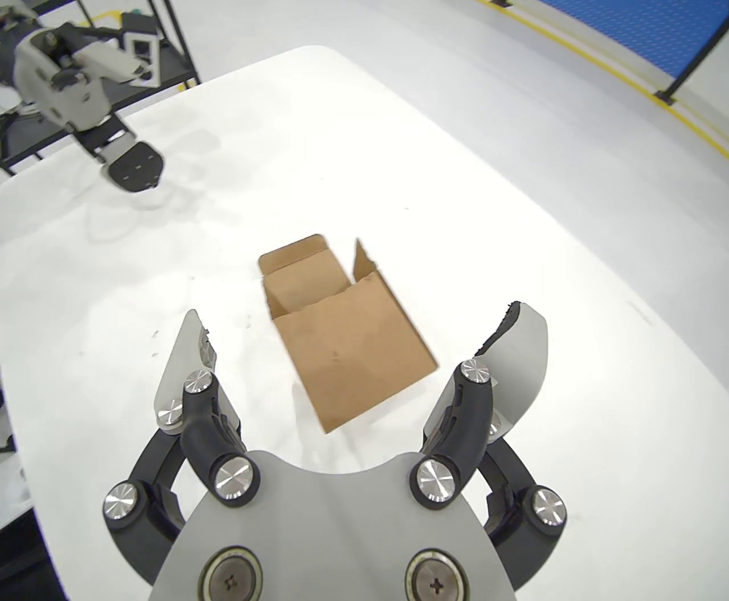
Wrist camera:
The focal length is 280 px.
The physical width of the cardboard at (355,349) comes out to 8 cm.
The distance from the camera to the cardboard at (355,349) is 18 cm.
